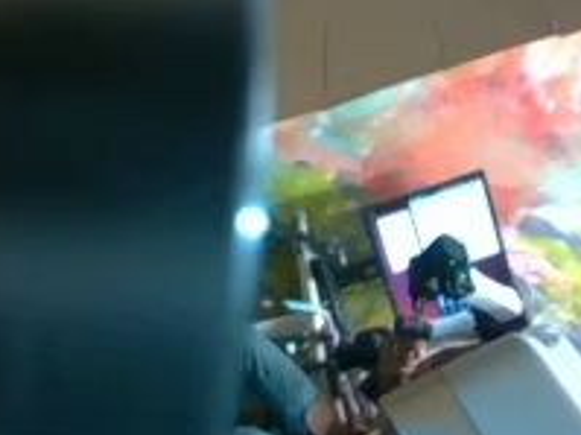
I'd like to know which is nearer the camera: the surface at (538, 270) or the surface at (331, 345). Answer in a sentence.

Of the surface at (331, 345) and the surface at (538, 270), the one nearer the lens is the surface at (331, 345).

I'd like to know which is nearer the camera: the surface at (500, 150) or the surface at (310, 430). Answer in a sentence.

Of the surface at (310, 430) and the surface at (500, 150), the one nearer the lens is the surface at (310, 430).

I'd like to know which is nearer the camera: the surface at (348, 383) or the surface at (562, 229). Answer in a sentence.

Of the surface at (562, 229) and the surface at (348, 383), the one nearer the lens is the surface at (348, 383).

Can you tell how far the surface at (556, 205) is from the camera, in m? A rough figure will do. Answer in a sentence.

The depth of the surface at (556, 205) is 2.5 metres.

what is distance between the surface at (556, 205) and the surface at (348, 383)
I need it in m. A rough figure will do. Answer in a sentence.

From the surface at (556, 205) to the surface at (348, 383) it is 0.9 metres.

